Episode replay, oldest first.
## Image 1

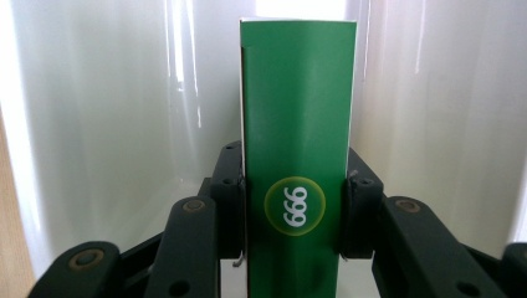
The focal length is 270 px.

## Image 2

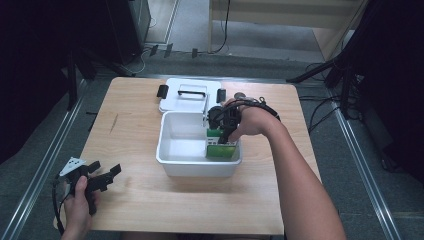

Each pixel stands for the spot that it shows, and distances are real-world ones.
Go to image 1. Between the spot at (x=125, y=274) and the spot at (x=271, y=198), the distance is four centimetres.
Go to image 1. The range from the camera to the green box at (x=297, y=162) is seven centimetres.
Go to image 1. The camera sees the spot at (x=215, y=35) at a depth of twenty centimetres.
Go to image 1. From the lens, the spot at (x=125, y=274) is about six centimetres away.
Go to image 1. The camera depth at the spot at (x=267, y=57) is seven centimetres.
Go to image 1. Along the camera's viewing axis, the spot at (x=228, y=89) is twenty-one centimetres out.
